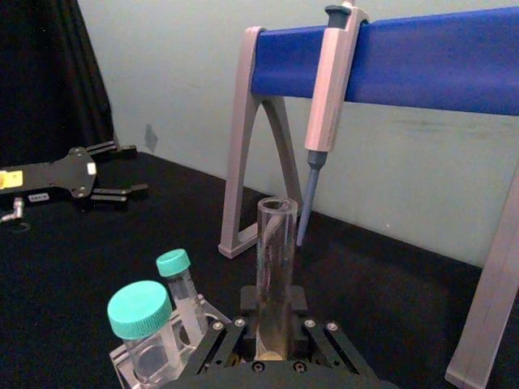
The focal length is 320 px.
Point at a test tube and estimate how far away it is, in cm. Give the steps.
Location: (269, 331)
Endpoints: (257, 278), (291, 279)
Span in pixels = sqrt((291 - 257)^2 + (279 - 278)^2) = 34 px
Actual span ≈ 1.4 cm
Depth = focal length * actual span / span in pixels = 320 * 1.4 / 34 = 13.2 cm
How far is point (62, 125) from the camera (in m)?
0.91
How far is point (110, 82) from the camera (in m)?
0.87
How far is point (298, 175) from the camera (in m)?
0.52
